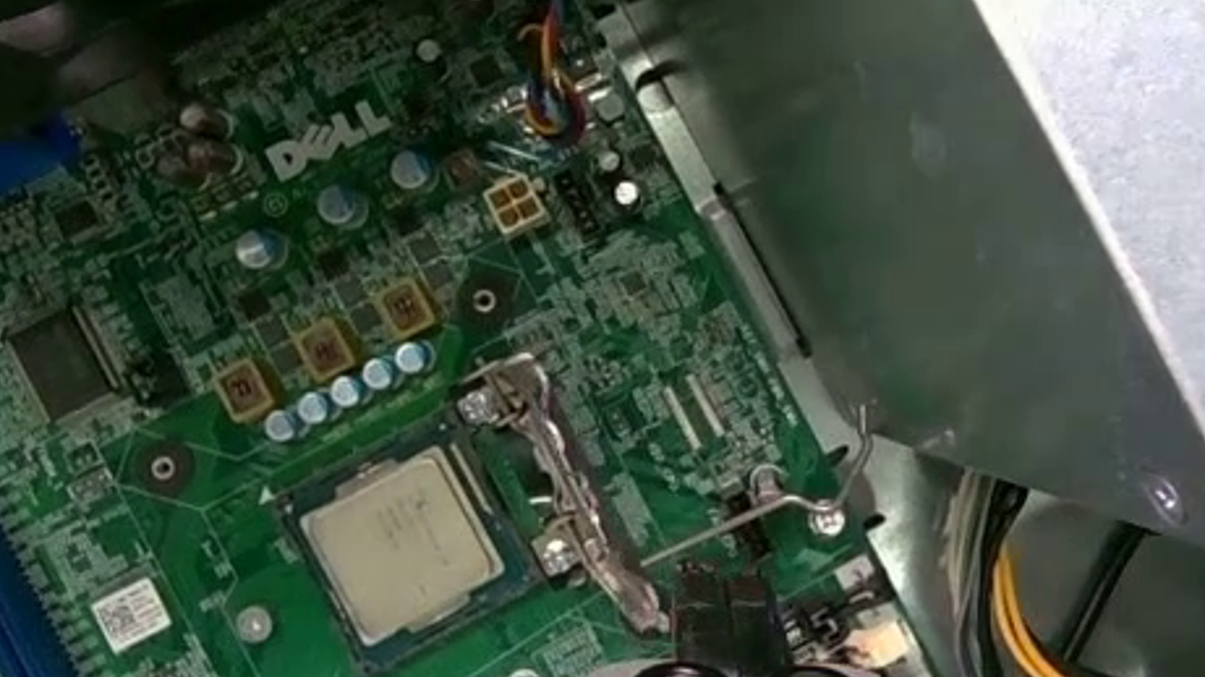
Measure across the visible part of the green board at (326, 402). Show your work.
Actual size ≈ 15.8 cm
Edges: (23, 561), (690, 212)
Apparent size = √((690 − 23)² + (561 − 212)²) = 753 px
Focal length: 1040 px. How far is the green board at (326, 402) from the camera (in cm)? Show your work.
Distance = focal length × actual size / apparent size = 1040 × 15.8 / 753 = 21.8 cm
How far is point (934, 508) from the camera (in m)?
0.238
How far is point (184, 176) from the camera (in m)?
0.213
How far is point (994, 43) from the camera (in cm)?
8.8
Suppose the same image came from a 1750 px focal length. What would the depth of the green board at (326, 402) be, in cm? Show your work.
Distance = focal length × actual size / apparent size = 1750 × 15.8 / 753 = 36.7 cm
